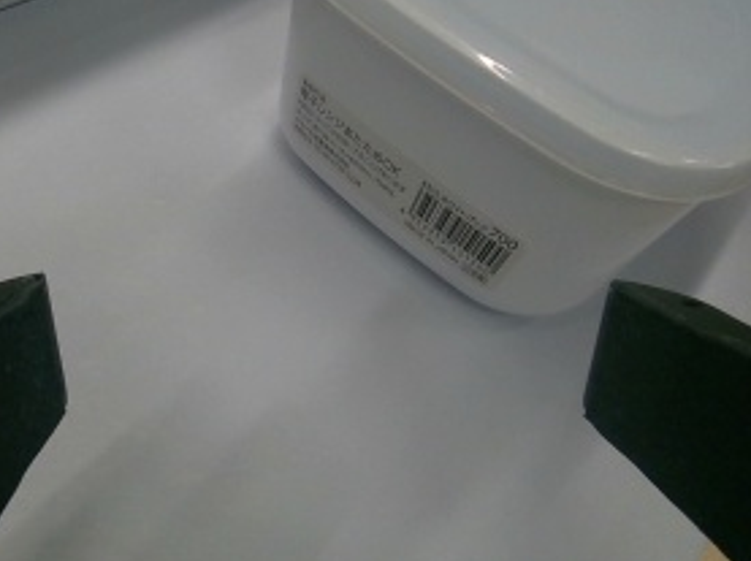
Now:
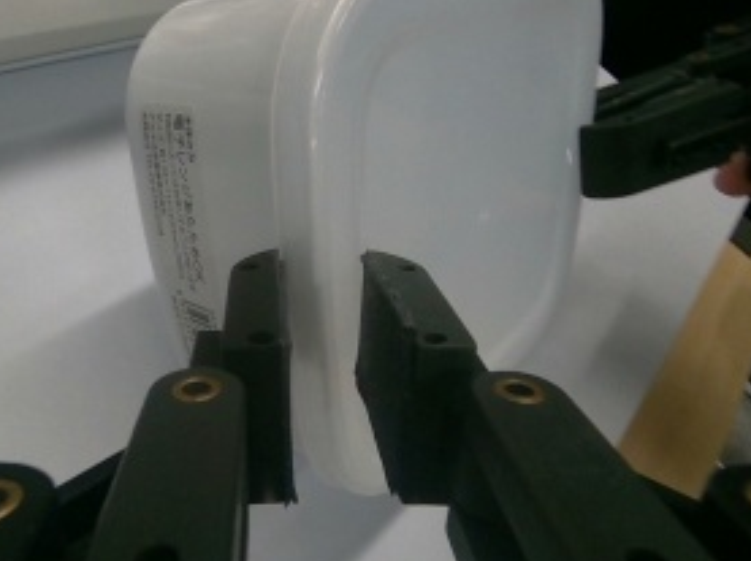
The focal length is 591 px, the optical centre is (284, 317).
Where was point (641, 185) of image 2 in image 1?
moved
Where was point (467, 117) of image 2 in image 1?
out of view
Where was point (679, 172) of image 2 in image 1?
moved
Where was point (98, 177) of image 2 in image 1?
[239, 39]
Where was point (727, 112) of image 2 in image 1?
out of view
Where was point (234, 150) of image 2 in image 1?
out of view
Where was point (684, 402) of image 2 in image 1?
out of view
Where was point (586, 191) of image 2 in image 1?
moved
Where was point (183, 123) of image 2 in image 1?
out of view
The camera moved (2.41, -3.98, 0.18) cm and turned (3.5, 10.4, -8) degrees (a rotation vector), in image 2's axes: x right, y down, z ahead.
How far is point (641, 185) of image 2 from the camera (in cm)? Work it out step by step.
Match in image 1: it moved, so can't triangulate
Estimated depth ≈ 17.1 cm
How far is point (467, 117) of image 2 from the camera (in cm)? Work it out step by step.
Match in image 1: out of view, so can't triangulate
Estimated depth ≈ 15.6 cm
